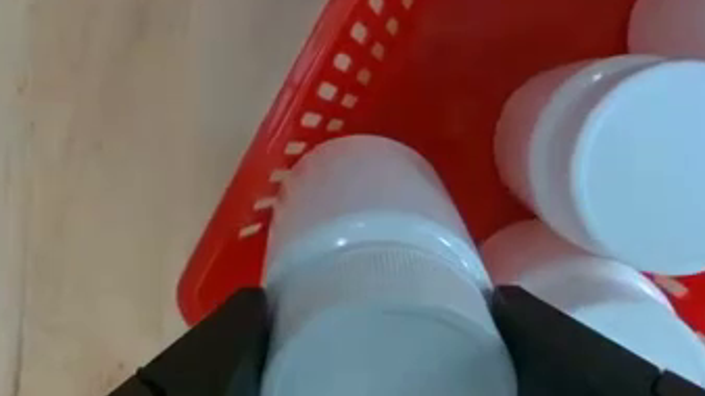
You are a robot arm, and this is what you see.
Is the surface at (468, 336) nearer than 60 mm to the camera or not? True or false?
False.
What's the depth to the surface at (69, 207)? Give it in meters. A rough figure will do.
Approximately 0.20 m.
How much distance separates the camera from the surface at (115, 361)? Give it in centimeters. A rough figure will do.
Approximately 20 cm.
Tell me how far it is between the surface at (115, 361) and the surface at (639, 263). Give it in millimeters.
Approximately 152 mm.
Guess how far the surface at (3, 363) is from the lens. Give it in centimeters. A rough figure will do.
Approximately 20 cm.
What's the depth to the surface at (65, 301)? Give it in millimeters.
Approximately 199 mm.
